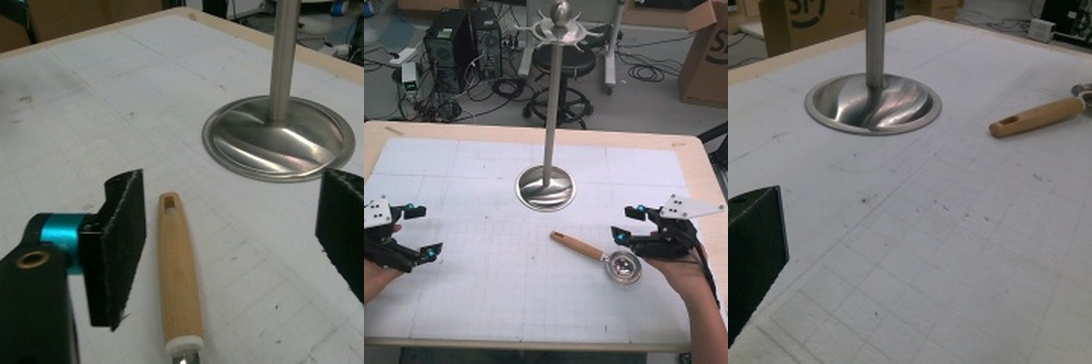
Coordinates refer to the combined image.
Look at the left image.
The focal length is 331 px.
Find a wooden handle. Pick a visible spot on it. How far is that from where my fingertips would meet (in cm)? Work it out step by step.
Where the fingertips would meet: at (224, 200), depth ≈ 11.2 cm
Wooden handle: at (179, 273), depth ≈ 19.5 cm
Ahead = object depth − fingertip depth = 19.5 − 11.2 = 8.3 cm
Right of the fingertips ≈ -2.0 cm
Down from the fingertips ≈ 4.8 cm
Distance = √(ahead² + right² + down²) = √(8.3² + (-2.0)² + 4.8²) = 9.8 cm
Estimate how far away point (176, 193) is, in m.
0.259
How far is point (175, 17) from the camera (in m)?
0.650
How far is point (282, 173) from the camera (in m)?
0.277
